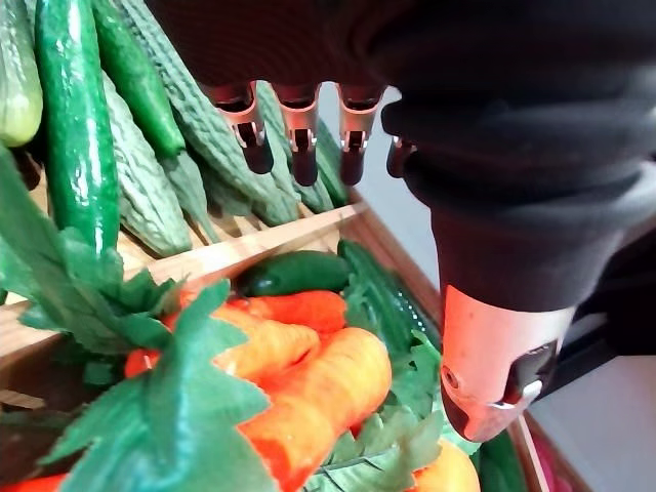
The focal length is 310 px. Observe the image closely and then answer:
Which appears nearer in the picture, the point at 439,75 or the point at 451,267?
the point at 439,75

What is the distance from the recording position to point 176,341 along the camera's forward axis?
0.298 ft

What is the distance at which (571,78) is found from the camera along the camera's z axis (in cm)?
4.1

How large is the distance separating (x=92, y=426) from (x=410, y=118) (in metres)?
0.104

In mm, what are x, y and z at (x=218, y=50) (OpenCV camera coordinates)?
(-30, -51, 78)

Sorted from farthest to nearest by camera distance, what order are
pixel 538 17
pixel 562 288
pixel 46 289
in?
pixel 46 289 > pixel 562 288 > pixel 538 17

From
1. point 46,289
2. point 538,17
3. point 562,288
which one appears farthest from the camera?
point 46,289

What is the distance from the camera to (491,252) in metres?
0.064

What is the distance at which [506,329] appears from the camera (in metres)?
0.076

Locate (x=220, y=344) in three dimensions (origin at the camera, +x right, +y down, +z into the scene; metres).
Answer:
(-0.038, 0.029, 0.100)

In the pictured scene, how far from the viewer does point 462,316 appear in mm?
80

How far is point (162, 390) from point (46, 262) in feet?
0.195

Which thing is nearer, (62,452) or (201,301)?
(62,452)

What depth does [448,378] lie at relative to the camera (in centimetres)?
9.9

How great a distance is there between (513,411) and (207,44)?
0.135 meters

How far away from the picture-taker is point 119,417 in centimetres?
7.8

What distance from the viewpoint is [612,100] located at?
44 mm

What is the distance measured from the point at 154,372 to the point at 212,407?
2.0cm

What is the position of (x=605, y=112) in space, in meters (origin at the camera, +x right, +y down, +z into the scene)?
(0.039, -0.021, 0.045)

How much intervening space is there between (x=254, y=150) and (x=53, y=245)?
0.091m

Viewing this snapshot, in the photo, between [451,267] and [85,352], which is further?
[85,352]

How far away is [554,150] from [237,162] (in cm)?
27.1

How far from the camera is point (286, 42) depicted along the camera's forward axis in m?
0.070
